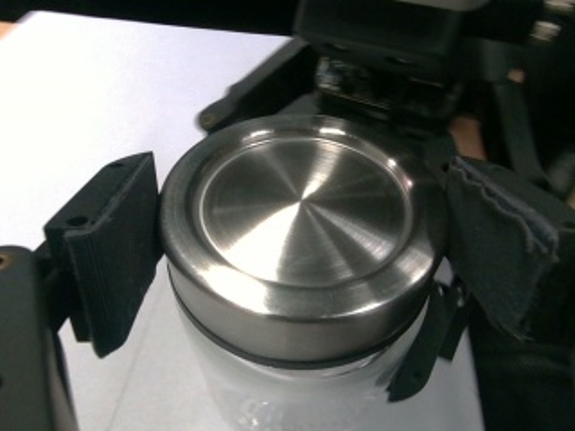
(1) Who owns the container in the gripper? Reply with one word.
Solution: Unknown
(2) What's the depth to the brushed steel lid at (304, 211) in meters? A rough figure will do. Leave out the unit.
Solution: 0.11
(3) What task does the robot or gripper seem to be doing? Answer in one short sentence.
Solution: It seems to be gripping a container by its lid, perhaps to lift or open it.
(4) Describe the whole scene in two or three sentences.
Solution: A clear container with a round, shiny metal lid sits between two dark, padded gripper fingers. A white surface lies beneath and to the left, while more black mechanical parts can be seen behind the lid. The right side and top edge of the view are mostly dark.
